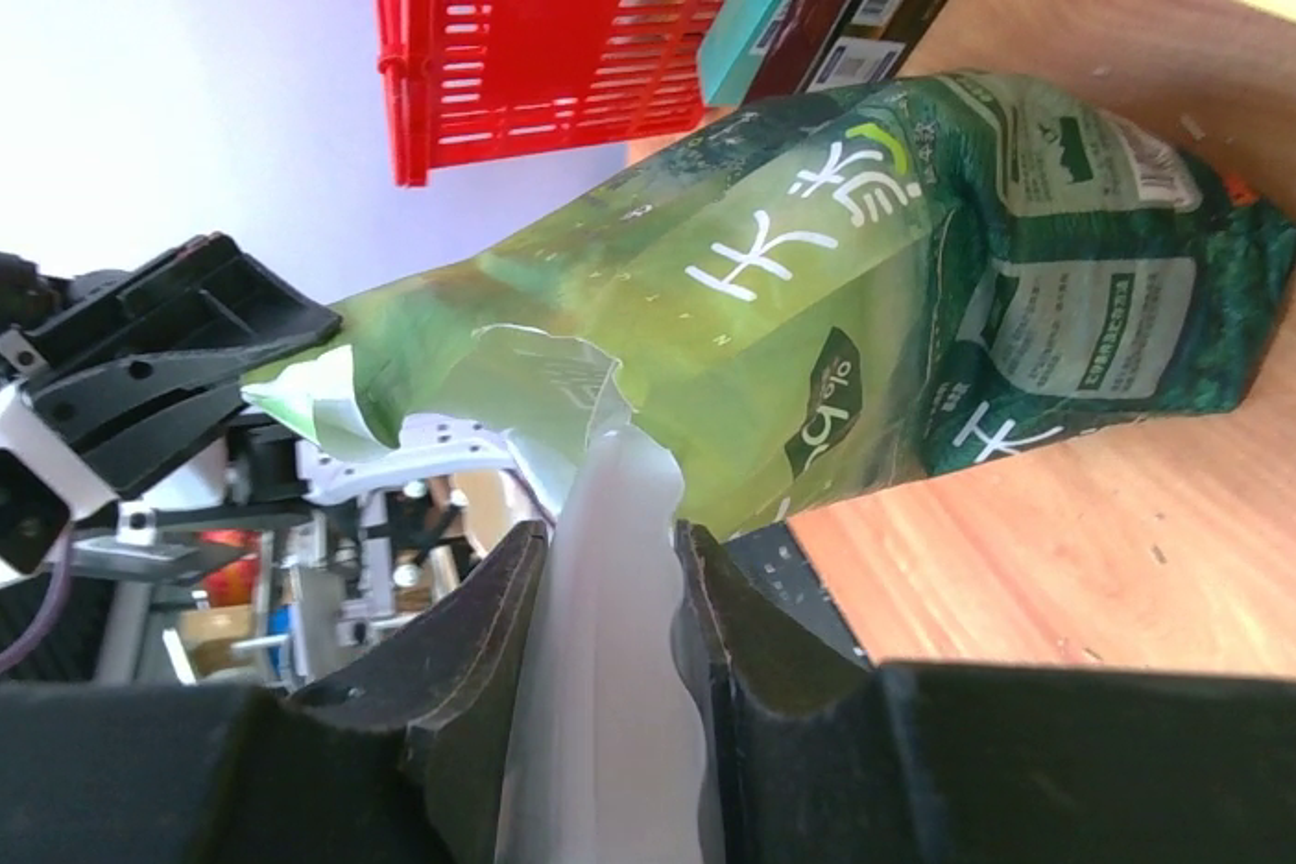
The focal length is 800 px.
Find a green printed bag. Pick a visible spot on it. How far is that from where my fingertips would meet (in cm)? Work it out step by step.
Where the fingertips would meet: at (576, 535), depth ≈ 14.9 cm
Green printed bag: at (717, 314), depth ≈ 19.0 cm
Forward = object depth - fingertip depth = 19.0 - 14.9 = 4.1 cm
Right of the fingertips ≈ 3.2 cm
Down from the fingertips ≈ -4.8 cm
Total distance = √(forward² + right² + down²) = √(4.1² + 3.2² + (-4.8)²) = 7.1 cm
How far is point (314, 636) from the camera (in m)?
1.034
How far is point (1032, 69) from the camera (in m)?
0.317
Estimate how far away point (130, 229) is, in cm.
80.0
